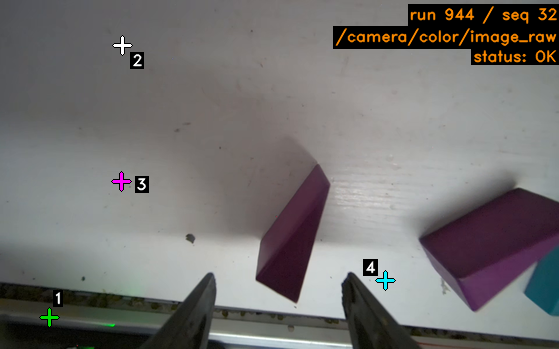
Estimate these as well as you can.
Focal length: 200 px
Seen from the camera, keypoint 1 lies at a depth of 0.149 metres.
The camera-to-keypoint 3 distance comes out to 0.115 metres.
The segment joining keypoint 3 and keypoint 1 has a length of 0.132 metres.
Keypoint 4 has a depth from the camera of 0.133 metres.
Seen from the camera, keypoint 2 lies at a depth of 0.094 metres.
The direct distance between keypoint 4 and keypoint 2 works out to 0.198 metres.
